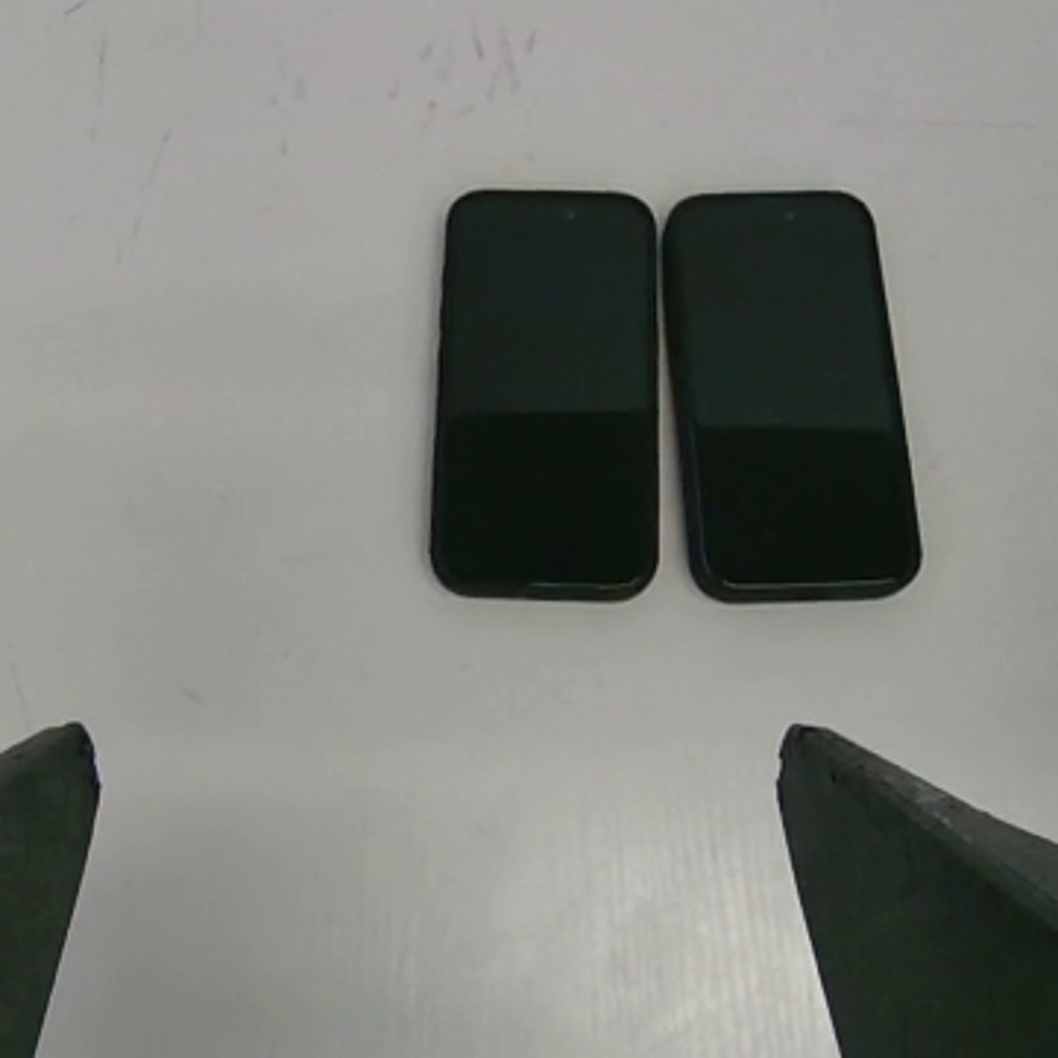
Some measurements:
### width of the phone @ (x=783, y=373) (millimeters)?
77

